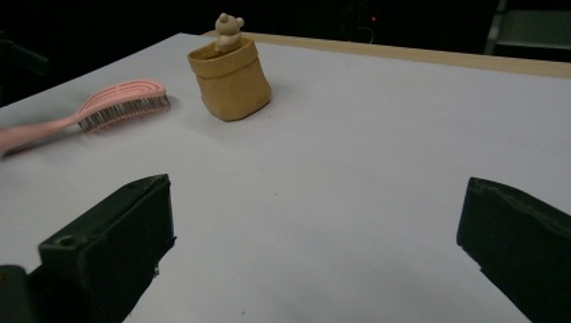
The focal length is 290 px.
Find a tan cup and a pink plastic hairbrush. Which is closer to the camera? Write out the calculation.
Tan cup: at (232, 82), depth ≈ 31.9 cm
Pink plastic hairbrush: at (135, 97), depth ≈ 37.7 cm
Compare the depths: 31.9 < 37.7
Closer to the camera: tan cup
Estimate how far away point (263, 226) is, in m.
0.224
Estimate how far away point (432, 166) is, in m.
0.242
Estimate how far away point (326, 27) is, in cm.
146.9
